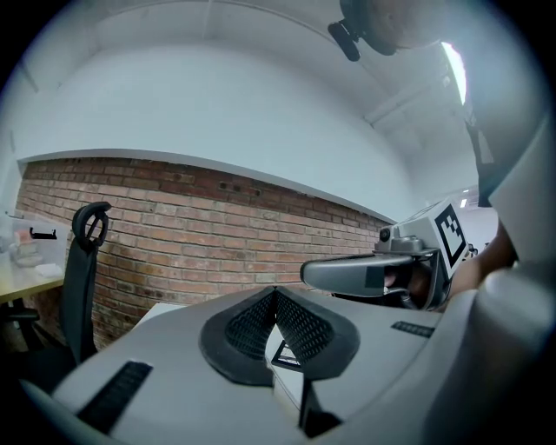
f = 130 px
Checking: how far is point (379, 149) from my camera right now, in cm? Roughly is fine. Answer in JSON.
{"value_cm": 132}
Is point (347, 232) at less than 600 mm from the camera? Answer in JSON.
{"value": false}
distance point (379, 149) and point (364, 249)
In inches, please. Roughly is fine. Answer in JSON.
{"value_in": 53}
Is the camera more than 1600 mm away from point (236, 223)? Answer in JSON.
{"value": false}
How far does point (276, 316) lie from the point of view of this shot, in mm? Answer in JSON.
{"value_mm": 100}
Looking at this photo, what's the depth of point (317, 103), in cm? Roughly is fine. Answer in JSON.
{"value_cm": 90}
